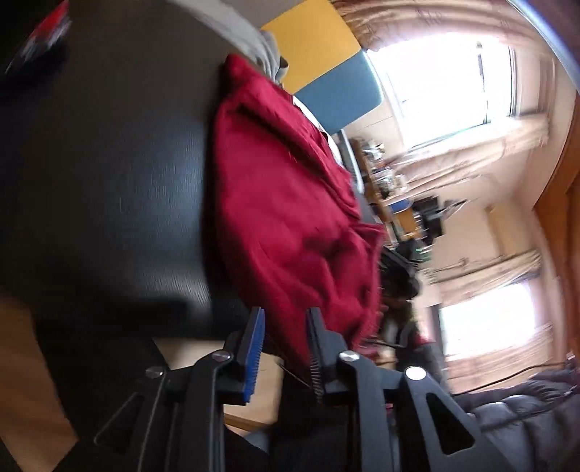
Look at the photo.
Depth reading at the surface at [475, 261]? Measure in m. 2.32 metres.
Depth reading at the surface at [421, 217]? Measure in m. 2.42 metres.
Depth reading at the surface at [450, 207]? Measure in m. 1.72 metres.
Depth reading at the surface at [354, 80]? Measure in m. 0.87 metres.
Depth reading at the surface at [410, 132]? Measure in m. 1.49 metres.
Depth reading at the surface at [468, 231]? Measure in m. 2.43 metres.
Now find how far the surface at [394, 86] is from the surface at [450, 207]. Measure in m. 1.28 metres.
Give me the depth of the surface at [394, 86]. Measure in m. 1.10 metres.
